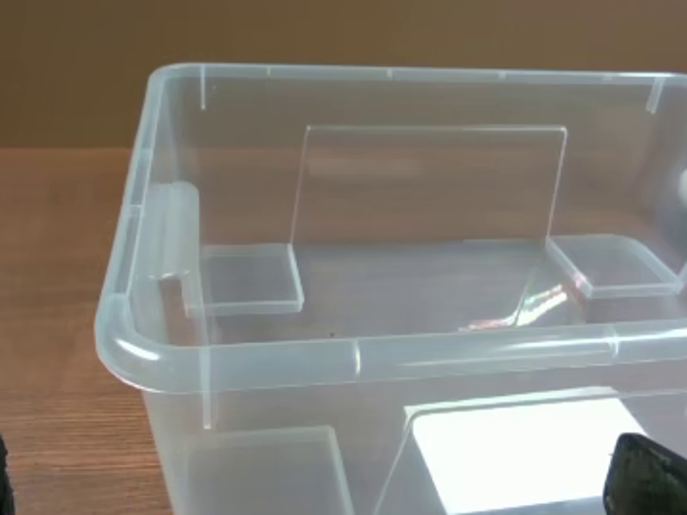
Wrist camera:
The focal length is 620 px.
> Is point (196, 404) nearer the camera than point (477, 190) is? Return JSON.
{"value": true}
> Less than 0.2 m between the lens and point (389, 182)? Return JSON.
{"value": false}
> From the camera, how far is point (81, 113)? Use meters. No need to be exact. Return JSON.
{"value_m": 0.56}
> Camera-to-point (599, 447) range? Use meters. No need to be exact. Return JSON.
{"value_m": 0.24}
